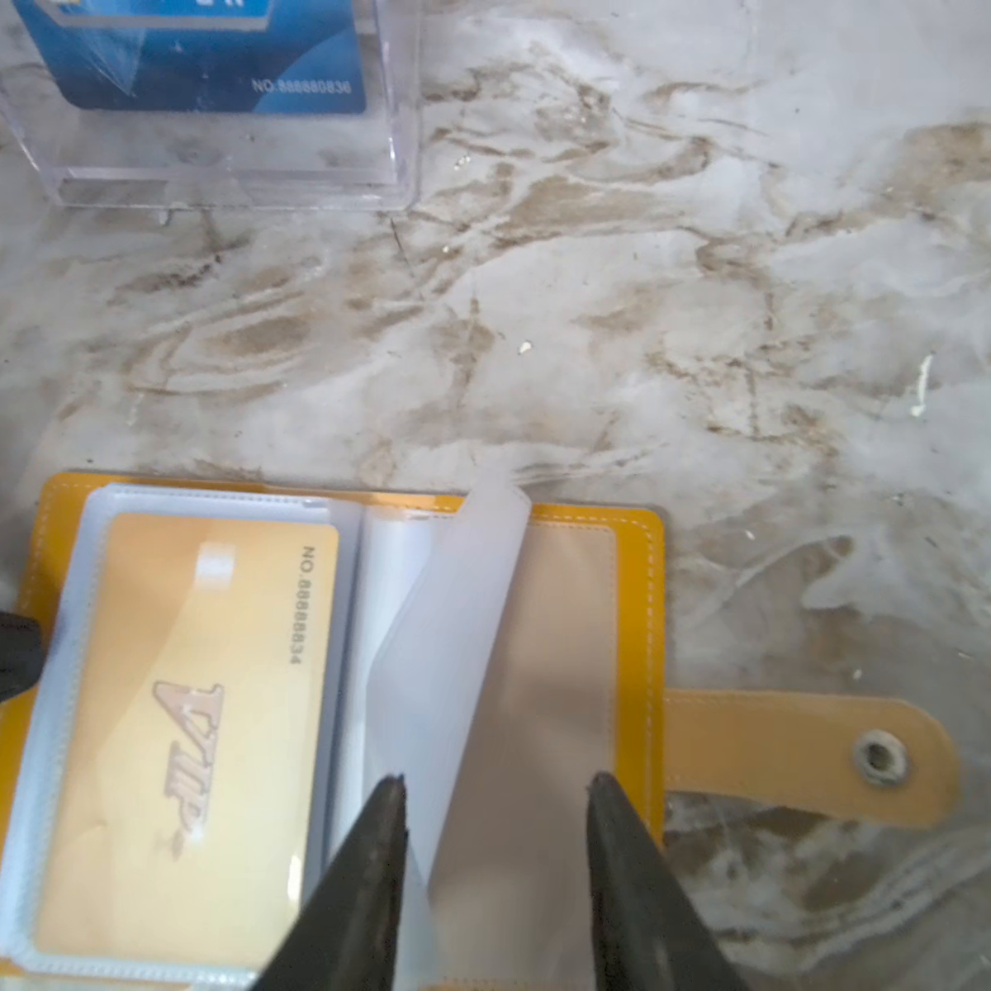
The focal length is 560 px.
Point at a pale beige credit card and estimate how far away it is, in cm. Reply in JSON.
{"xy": [176, 855], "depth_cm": 11.7}
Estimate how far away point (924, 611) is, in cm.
14.1
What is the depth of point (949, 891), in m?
0.128
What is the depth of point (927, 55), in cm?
17.6
